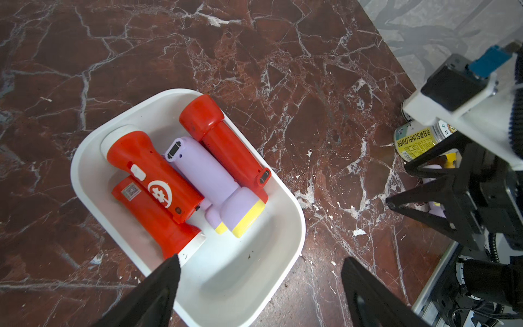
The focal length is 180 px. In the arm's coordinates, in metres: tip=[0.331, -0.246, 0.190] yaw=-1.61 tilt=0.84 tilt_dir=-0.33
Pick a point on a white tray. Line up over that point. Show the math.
White tray: at (229, 284)
Going straight down, the gripper lands at: (221, 242)
Error right in the picture ~ 0.013 m
Error up in the picture ~ -0.049 m
Picture right, in the arm's axes = (cos(yaw), sin(yaw)) = (cos(-1.61), sin(-1.61)) = (-0.039, -0.999)
Picture up, in the arm's axes = (-sin(yaw), cos(yaw)) = (0.999, -0.039)
Move = error right * picture right + error up * picture up = 0.013 * (-0.039, -0.999) + (-0.049) * (0.999, -0.039) = (-0.049, -0.011) m
Goal = tip + move = (0.331, -0.246) + (-0.049, -0.011) = (0.282, -0.257) m
Distance to move = sqrt((-0.049)**2 + (-0.011)**2) = 0.050 m
Lined up before moving (within 0.02 m)? 0.050 >= 0.02, so no
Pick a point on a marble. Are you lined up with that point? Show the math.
Marble: at (297, 66)
Going straight down, the gripper lands at: (221, 242)
Error right in the picture ~ 0.134 m
Error up in the picture ~ 0.316 m
Picture right, in the arm's axes = (cos(yaw), sin(yaw)) = (cos(-1.61), sin(-1.61)) = (-0.039, -0.999)
Picture up, in the arm's axes = (-sin(yaw), cos(yaw)) = (0.999, -0.039)
Move = error right * picture right + error up * picture up = 0.134 * (-0.039, -0.999) + 0.316 * (0.999, -0.039) = (0.310, -0.146) m
Goal = tip + move = (0.331, -0.246) + (0.310, -0.146) = (0.641, -0.392) m
Distance to move = sqrt(0.310**2 + (-0.146)**2) = 0.343 m
Lined up (within 0.02 m)? 0.343 >= 0.02, so no
